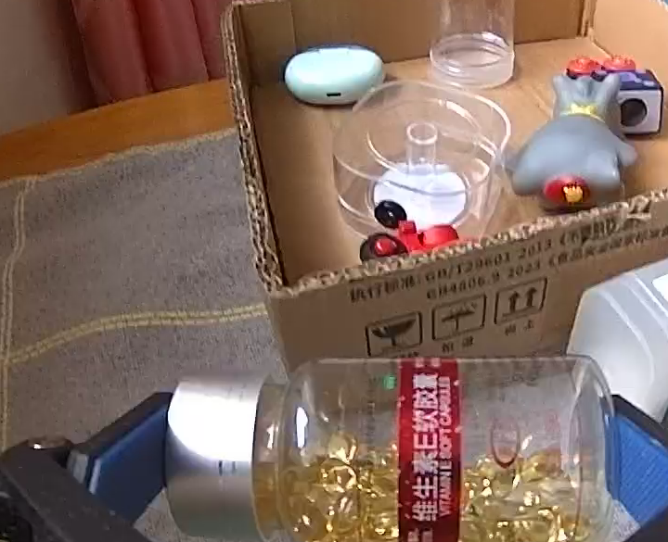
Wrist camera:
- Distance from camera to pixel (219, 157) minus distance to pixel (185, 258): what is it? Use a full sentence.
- The depth offset of pixel (219, 157) relative to pixel (185, 258) is 5.5 centimetres.
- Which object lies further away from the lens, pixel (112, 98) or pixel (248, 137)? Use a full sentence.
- Between pixel (112, 98) and pixel (248, 137), the object deeper in the scene is pixel (112, 98).
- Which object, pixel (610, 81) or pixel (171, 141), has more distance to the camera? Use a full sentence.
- Comparing pixel (610, 81) with pixel (171, 141), the object at greater depth is pixel (171, 141).
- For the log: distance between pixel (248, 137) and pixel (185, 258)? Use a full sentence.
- Measured in 3D, the distance from pixel (248, 137) to pixel (185, 258) is 7.9 centimetres.
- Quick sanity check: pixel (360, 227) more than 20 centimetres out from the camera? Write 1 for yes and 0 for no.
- 1
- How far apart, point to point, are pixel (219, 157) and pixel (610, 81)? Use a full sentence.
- Between pixel (219, 157) and pixel (610, 81), the distance is 21.8 centimetres.
